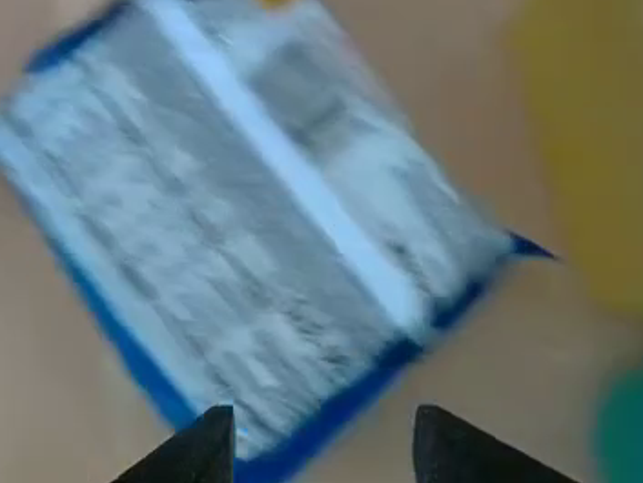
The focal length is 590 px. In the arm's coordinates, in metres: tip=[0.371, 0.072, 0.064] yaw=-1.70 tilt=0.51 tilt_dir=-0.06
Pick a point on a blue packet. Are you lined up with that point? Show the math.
Blue packet: at (272, 245)
Where the gripper would land: (314, 427)
Gap right in the image ≈ -0.010 m
Gap up in the image ≈ 0.045 m
Image right, in the arm's axes = (cos(yaw), sin(yaw)) = (cos(-1.70), sin(-1.70)) = (-0.129, -0.992)
Image up, in the arm's axes = (-sin(yaw), cos(yaw)) = (0.992, -0.129)
Move = gap right × image right + gap up × image up = -0.010 × (-0.129, -0.992) + 0.045 × (0.992, -0.129) = (0.046, 0.004) m
Target = tip + move = (0.371, 0.072) + (0.046, 0.004) = (0.417, 0.076) m
Distance to move = √(0.046² + 0.004²) = 0.046 m
Lined up (within 0.02 m)? 0.046 ≥ 0.02, so no
